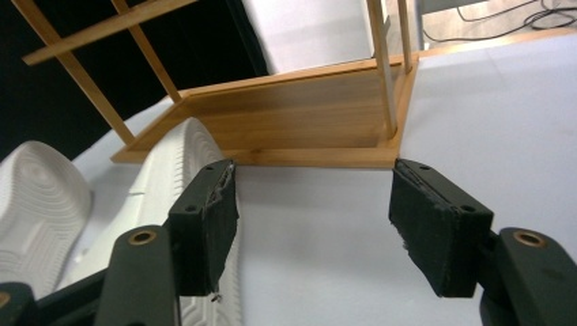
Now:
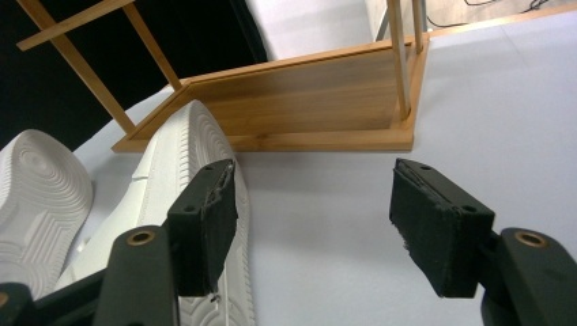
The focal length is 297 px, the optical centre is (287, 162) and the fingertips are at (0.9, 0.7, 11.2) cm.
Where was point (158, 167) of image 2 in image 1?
[155, 179]
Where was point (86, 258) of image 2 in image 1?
[84, 266]
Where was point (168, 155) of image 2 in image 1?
[164, 167]
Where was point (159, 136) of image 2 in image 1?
[158, 148]
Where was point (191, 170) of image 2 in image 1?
[184, 181]
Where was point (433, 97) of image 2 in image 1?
[419, 116]
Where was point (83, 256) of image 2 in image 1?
[81, 265]
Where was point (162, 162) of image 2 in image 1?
[159, 173]
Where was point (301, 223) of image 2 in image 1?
[291, 237]
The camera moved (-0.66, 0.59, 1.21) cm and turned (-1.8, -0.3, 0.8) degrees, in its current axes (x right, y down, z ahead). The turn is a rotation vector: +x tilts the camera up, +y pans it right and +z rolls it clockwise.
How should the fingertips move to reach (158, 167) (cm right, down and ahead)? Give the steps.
In image 1: (155, 179)
Lens distortion: small
With the camera's turn undone = (155, 179) rotated by (1.8, 0.3, -0.8) degrees = (157, 171)
Shift in y = 171 − 167 = 4 px, too small to triangulate
Depth by eye ≈ 19.1 cm
Right of the camera = (x − centre x) × depth ÷ focal length = (158 − 287) × 19.1 ÷ 297 = -8.3 cm
Down from the camera = (y − centre y) × depth ÷ focal length = (167 − 162) × 19.1 ÷ 297 = 0.3 cm
From the fingertips = (right, down, depth) − fingertips = (-8.3, 0.3, 19.1) − (0.9, 0.7, 11.2) = (-9.2, -0.4, 7.9) cm
If I closed now, would that point be between the fingertips? no
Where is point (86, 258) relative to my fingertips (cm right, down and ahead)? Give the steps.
In image 1: (84, 266)
Lens distortion: small
With the camera's turn undone = (84, 266) rotated by (1.8, 0.3, -0.8) degrees = (90, 258)
Shift in x = 90 − 86 = 4 px, too small to triangulate
Depth by eye ≈ 17.4 cm
Right of the camera = (x − centre x) × depth ÷ focal length = (86 − 287) × 17.4 ÷ 297 = -11.8 cm
Down from the camera = (y − centre y) × depth ÷ focal length = (258 − 162) × 17.4 ÷ 297 = 5.6 cm
From the fingertips = (right, down, depth) − fingertips = (-11.8, 5.6, 17.4) − (0.9, 0.7, 11.2) = (-12.7, 4.9, 6.2) cm
If I closed now, would that point be between the fingertips? no
